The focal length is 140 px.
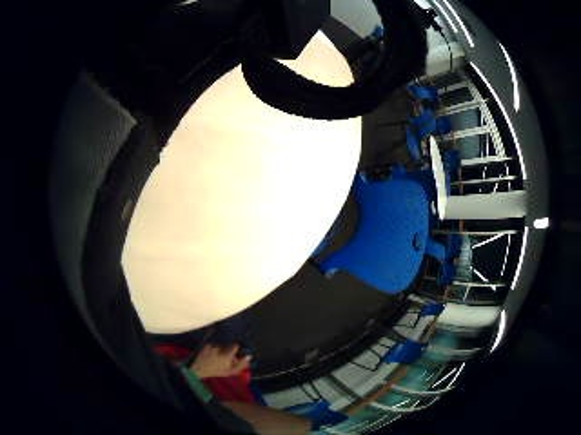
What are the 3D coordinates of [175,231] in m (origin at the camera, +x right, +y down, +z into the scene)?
(-0.164, 0.030, 0.147)

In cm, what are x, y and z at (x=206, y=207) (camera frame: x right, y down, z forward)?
(-12.2, -0.2, 16.8)

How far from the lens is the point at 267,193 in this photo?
20.9 cm

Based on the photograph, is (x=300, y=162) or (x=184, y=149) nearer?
(x=184, y=149)

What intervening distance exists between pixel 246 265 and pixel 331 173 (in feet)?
0.752

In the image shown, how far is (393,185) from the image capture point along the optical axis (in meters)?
0.509

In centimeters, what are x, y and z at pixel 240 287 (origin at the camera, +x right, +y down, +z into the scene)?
(-8.3, 12.0, 18.3)

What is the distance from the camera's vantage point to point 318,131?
25.1cm

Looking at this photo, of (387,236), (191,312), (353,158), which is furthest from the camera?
(387,236)

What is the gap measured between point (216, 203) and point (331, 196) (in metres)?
0.204

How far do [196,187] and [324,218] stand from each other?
0.219 m

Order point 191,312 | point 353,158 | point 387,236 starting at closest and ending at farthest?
point 191,312
point 353,158
point 387,236

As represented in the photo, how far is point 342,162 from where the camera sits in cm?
28.2

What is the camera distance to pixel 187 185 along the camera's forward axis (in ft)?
0.506

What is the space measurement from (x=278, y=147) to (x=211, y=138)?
0.348 ft

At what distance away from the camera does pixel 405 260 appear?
384 mm

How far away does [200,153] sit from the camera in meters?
0.159

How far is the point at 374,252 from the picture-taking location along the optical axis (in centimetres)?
45.3

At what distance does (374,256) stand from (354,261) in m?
0.078

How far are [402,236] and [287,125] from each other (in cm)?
52.8

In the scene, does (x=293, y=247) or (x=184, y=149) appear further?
(x=293, y=247)

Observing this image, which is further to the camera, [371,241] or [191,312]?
[371,241]

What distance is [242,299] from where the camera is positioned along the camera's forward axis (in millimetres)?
182
